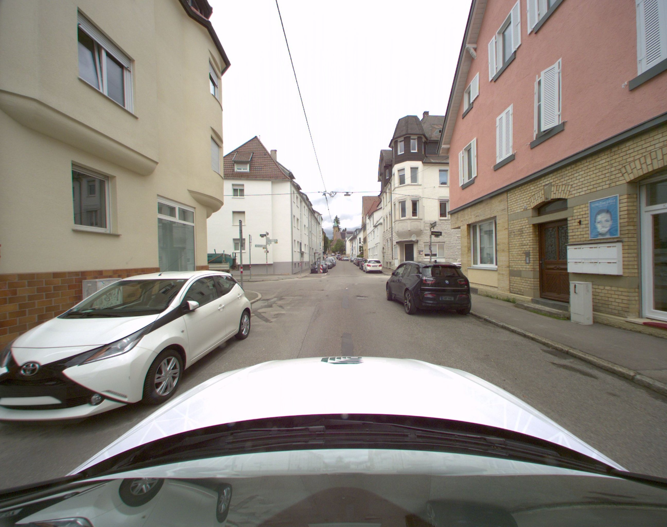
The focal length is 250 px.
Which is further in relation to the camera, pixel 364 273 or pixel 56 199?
pixel 364 273

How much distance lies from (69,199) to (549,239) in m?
11.9

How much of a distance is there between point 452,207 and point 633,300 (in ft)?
28.9

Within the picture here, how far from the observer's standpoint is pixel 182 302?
134 inches

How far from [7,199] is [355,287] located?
1236 centimetres

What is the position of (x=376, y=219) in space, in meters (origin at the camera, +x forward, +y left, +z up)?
(45.74, -7.07, 7.64)

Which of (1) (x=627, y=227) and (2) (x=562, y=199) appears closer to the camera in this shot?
(1) (x=627, y=227)

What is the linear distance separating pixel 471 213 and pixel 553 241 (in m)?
4.37

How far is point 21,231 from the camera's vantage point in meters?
4.39

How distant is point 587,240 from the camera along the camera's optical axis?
5.86 metres

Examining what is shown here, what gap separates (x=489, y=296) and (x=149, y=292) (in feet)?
35.0

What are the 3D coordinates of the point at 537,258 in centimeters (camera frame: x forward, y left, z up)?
(758, -607, 10)

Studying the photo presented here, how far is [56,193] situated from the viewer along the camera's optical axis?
4963 mm

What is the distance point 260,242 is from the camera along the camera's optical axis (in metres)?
25.9

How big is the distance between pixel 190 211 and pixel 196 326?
24.3 feet

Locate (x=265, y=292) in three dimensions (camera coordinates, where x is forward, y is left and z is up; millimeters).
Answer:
(12959, 3760, -1544)

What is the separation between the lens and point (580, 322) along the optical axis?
5.68 metres

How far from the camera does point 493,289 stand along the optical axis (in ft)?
31.5

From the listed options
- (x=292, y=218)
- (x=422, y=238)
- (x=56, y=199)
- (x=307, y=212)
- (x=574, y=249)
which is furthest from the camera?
(x=307, y=212)

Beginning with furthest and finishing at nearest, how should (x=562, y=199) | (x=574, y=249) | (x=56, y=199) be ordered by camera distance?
(x=562, y=199)
(x=574, y=249)
(x=56, y=199)

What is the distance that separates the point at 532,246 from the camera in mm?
7586

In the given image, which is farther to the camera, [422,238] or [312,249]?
[312,249]

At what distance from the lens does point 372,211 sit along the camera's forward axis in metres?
53.4
